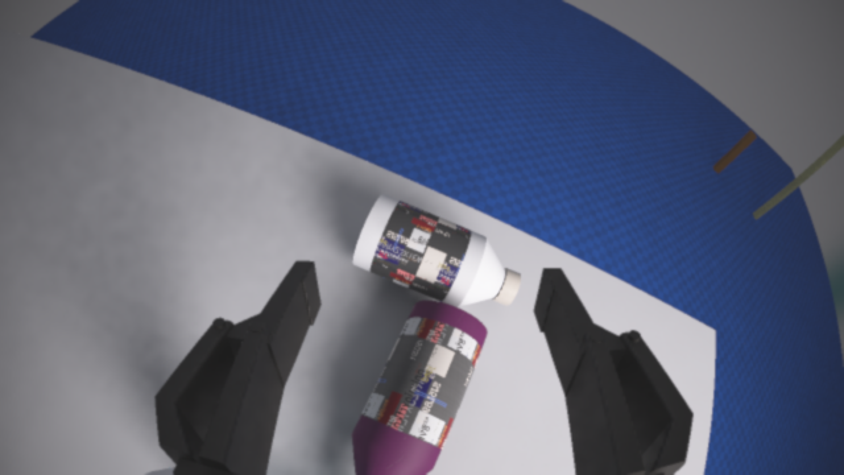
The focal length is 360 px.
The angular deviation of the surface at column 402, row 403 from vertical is 68°.
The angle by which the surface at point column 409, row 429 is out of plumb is 89°.
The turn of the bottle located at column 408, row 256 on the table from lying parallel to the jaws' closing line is 18°.
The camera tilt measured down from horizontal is 58°.
